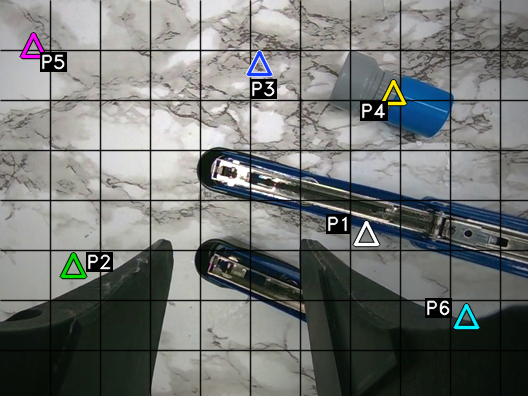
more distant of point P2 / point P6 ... Point P2
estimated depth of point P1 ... 23.1 centimeters
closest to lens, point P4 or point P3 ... Point P4
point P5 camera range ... 25.9 centimeters
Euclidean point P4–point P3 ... 8.9 centimeters
